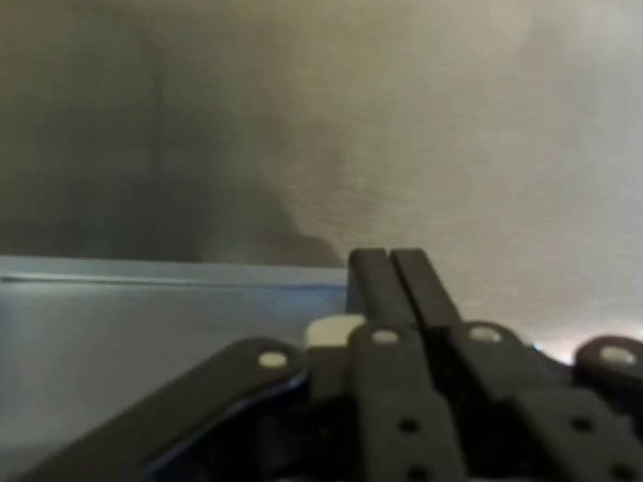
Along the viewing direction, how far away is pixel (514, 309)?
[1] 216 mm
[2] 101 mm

[1]

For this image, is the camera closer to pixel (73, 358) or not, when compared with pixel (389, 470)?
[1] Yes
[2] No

[2]

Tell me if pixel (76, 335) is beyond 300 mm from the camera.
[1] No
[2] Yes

[1]

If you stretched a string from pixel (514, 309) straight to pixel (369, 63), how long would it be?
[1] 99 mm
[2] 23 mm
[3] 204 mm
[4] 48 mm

[1]

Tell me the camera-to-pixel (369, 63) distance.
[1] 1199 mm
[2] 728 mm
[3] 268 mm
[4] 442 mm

[3]

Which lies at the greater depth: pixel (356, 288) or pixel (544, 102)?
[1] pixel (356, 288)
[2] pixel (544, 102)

[2]

